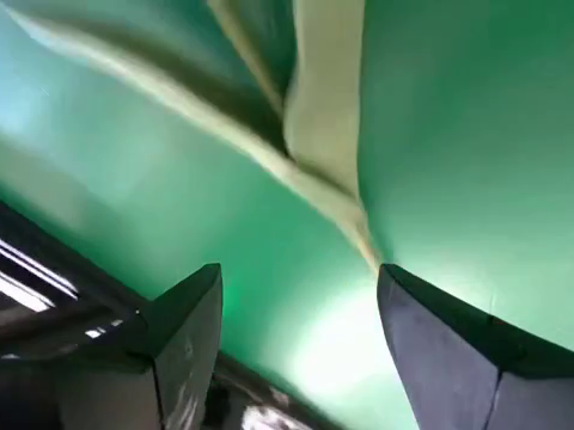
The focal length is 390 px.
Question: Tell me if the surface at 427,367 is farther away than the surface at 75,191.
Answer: nope

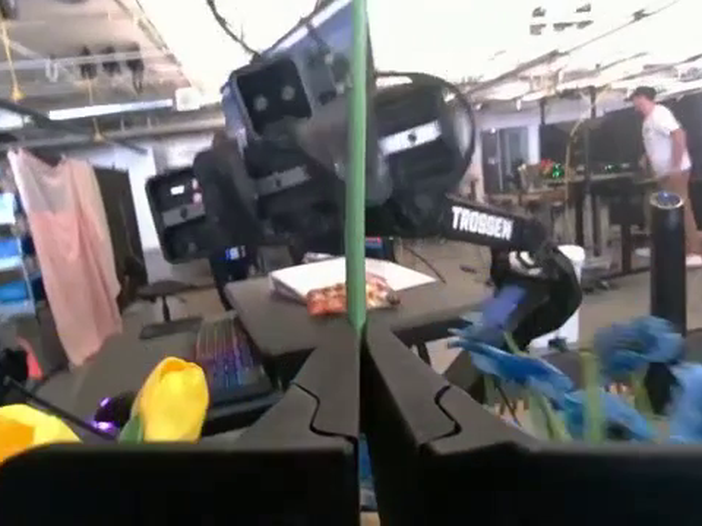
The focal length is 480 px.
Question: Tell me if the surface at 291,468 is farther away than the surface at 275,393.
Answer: nope

